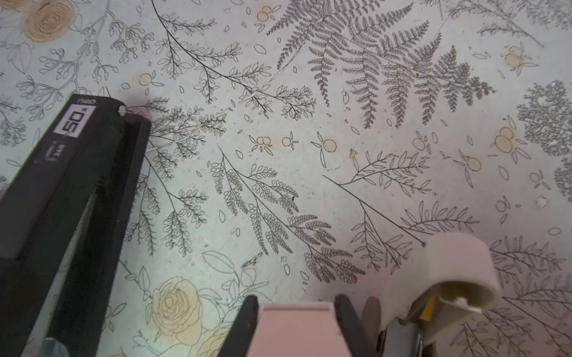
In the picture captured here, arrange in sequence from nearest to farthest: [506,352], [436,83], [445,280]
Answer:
1. [445,280]
2. [506,352]
3. [436,83]

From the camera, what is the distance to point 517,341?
0.133 metres

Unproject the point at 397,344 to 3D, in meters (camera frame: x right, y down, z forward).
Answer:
(0.050, 0.069, 0.117)

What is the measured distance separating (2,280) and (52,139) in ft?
0.200

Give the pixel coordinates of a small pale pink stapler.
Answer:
(297,351)

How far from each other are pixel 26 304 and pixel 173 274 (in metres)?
0.058

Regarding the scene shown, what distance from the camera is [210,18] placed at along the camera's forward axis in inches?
7.52

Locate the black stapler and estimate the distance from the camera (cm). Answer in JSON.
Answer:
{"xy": [51, 218], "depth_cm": 12.0}

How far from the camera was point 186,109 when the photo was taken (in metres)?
0.176

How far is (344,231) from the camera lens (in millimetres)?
151

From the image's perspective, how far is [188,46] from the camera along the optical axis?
18.7 cm

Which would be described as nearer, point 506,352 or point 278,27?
point 506,352

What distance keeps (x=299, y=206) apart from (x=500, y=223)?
11.7cm

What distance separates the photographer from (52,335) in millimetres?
142

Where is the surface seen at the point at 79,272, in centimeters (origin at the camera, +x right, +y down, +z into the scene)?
(-11.1, 4.7, 14.9)

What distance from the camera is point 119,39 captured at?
0.192 m

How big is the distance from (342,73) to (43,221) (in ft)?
0.573

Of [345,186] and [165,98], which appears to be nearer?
[345,186]

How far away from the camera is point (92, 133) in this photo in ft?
0.446
